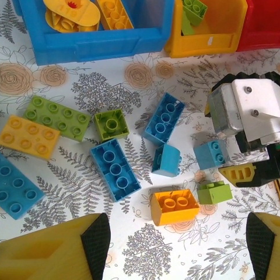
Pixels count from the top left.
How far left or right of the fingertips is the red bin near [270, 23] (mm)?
176 millimeters to the right.

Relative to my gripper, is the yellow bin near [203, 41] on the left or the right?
Right.

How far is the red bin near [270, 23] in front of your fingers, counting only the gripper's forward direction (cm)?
Roughly 39.9 centimeters.

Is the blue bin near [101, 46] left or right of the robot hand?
Left.

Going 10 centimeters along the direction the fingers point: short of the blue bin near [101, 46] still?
Yes.

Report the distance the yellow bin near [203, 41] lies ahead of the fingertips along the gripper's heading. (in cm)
Roughly 28.3 centimeters.

